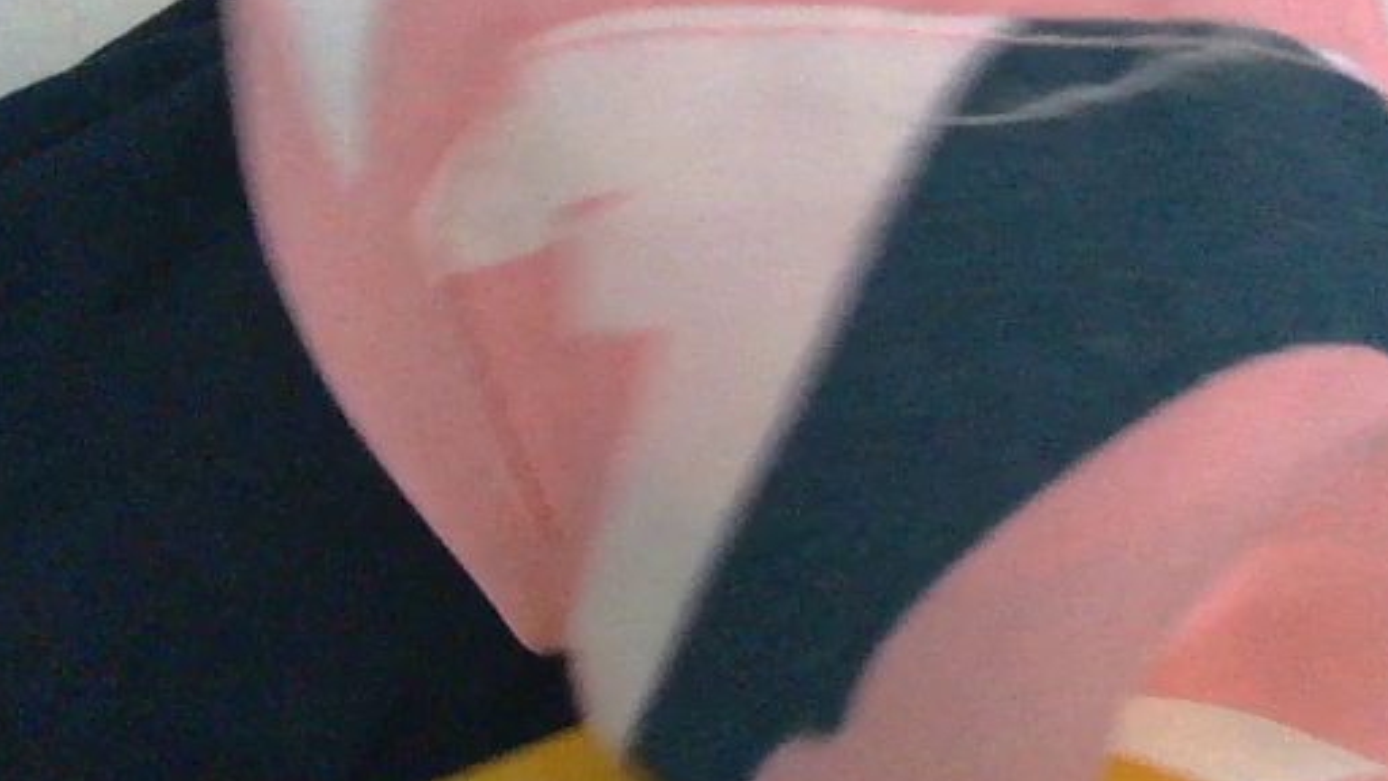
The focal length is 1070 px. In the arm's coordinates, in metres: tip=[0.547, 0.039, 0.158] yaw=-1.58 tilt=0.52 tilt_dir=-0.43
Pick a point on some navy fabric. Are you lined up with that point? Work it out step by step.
Navy fabric: pixel (220, 644)
Going straight down, the gripper lands at: (675, 531)
Gap right in the image ≈ -0.080 m
Gap up in the image ≈ -0.016 m
Image right, in the arm's axes = (cos(yaw), sin(yaw)) = (cos(-1.58), sin(-1.58)) = (-0.009, -1.000)
Image up, in the arm's axes = (-sin(yaw), cos(yaw)) = (1.000, -0.009)
Move = gap right × image right + gap up × image up = -0.080 × (-0.009, -1.000) + (-0.016) × (1.000, -0.009) = (-0.015, 0.080) m
New position = tip + move = (0.547, 0.039) + (-0.015, 0.080) = (0.532, 0.119) m
Length of the move = √((-0.015)² + 0.080²) = 0.081 m
Lined up (within 0.02 m)? 0.081 ≥ 0.02, so no
